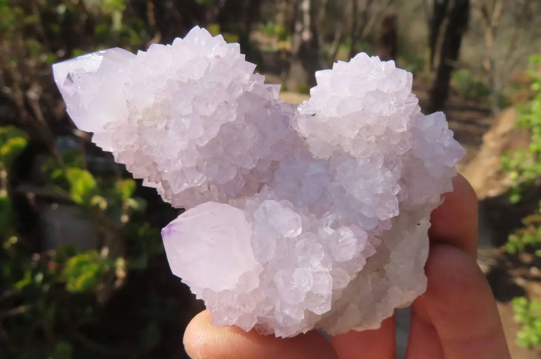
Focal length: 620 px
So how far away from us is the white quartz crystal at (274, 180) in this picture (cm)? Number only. 13.4
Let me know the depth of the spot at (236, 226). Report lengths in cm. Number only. 12.6
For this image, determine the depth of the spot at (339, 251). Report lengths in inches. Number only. 5.0
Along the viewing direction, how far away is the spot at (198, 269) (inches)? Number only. 4.9
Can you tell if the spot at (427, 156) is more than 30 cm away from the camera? nope
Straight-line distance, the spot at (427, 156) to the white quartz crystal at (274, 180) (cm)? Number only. 3.4
